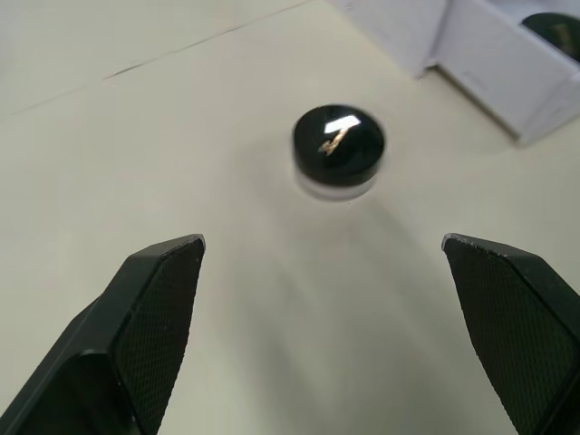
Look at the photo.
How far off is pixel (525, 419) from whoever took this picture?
6.6 centimeters.
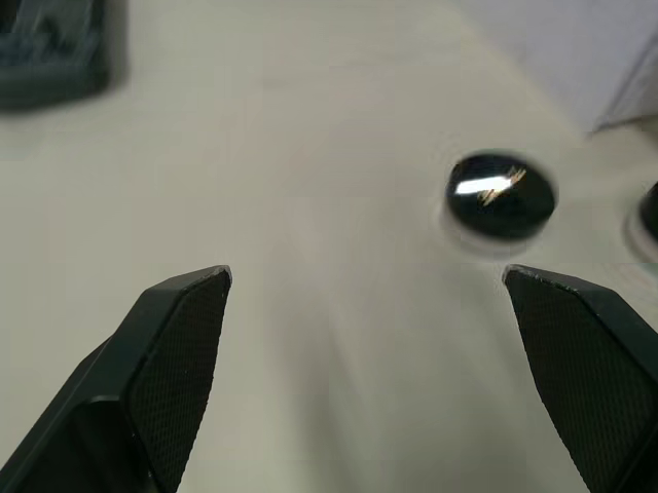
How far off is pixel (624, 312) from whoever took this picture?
6.9 centimeters.
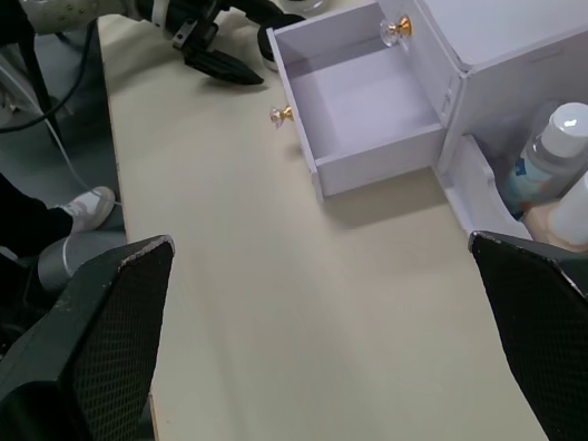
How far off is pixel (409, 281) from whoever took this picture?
32.2 centimeters.
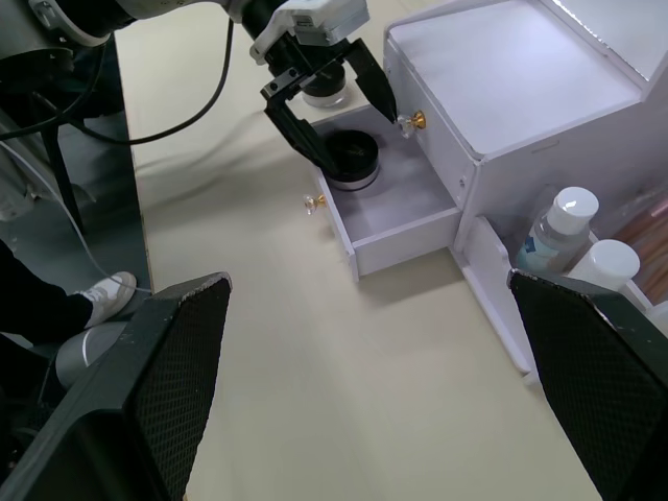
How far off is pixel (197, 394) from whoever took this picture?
7.8 centimeters.
